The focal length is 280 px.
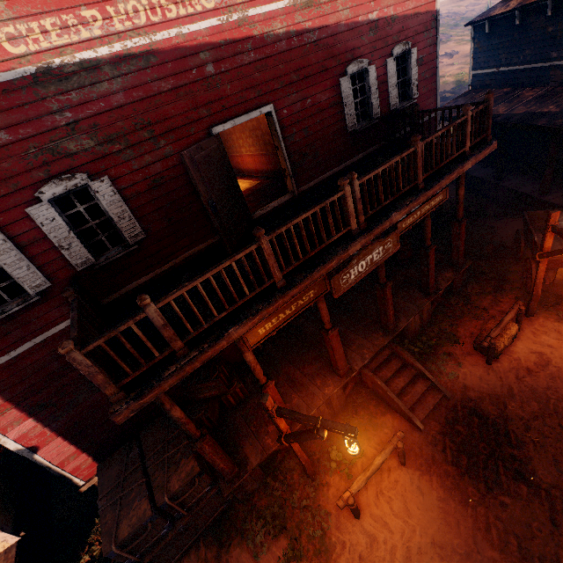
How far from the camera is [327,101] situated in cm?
783

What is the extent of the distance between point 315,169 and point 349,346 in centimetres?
531

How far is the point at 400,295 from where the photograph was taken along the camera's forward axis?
9281 mm

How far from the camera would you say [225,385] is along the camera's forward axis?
753 centimetres

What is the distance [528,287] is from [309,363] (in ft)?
23.9

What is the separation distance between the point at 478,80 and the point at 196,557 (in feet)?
73.1

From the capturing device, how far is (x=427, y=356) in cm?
833

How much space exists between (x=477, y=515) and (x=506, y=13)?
1810cm

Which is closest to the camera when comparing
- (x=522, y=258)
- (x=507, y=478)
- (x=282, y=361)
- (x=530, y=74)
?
(x=507, y=478)

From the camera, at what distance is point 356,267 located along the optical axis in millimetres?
5695

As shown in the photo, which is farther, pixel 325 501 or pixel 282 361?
pixel 282 361

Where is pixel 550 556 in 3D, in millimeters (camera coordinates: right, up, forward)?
(4550, -4654, 4766)

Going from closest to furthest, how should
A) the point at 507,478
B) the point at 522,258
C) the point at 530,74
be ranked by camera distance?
1. the point at 507,478
2. the point at 522,258
3. the point at 530,74

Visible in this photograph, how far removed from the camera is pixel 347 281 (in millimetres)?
5672

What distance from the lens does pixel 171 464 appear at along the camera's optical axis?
6207 mm

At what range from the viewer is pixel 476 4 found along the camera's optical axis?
213ft

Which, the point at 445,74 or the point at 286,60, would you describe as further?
the point at 445,74

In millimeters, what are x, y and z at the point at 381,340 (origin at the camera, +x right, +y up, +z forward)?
(2868, -1706, 8086)

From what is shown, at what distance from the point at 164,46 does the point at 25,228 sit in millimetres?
4306

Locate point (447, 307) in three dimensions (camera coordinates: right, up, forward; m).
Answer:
(5.63, -0.88, 9.56)

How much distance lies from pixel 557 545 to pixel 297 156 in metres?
9.59

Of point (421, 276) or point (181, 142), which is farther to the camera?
point (421, 276)

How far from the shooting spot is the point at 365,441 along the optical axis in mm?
7043
